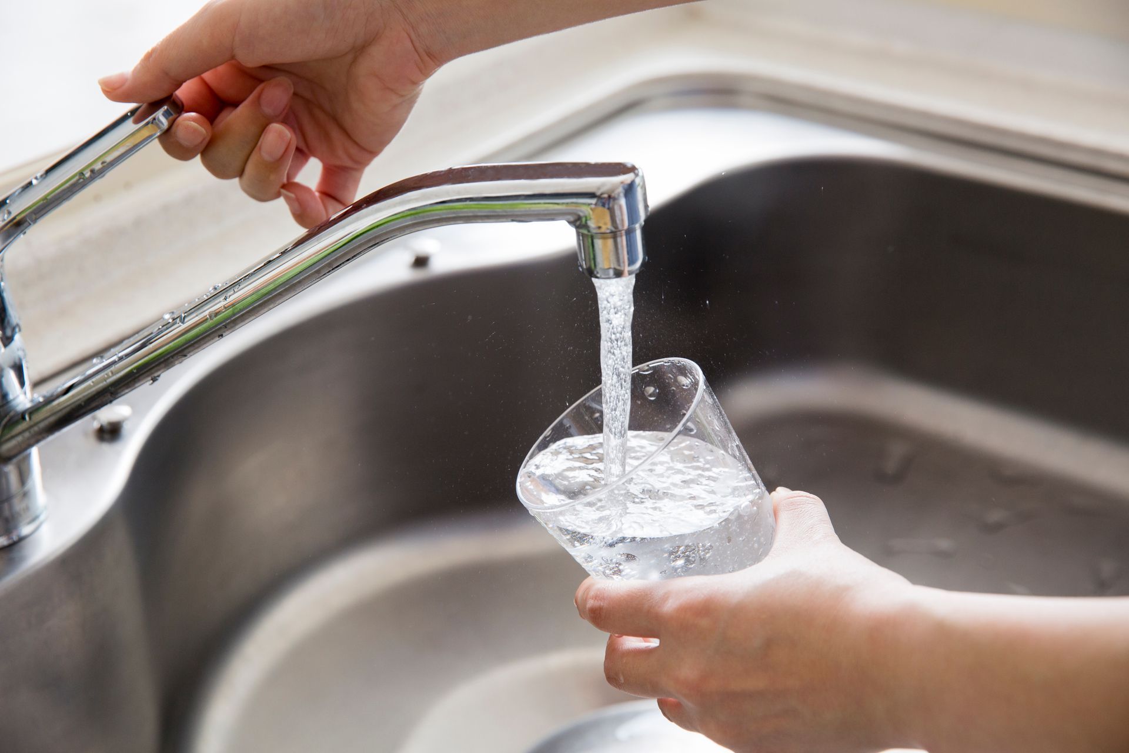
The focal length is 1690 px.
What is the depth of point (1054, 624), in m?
0.521
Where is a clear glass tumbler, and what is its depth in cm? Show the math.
Position in the image: (657, 485)
Opposite edges: (522, 464), (770, 502)
Size in pixels = sqrt((770 - 522)^2 + (502 - 464)^2) = 251 px
Real size: about 8.8 cm
Depth = focal length * real size / size in pixels = 1690 * 8.8 / 251 = 59.3 cm
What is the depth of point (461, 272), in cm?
82.6
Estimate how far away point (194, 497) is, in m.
0.758
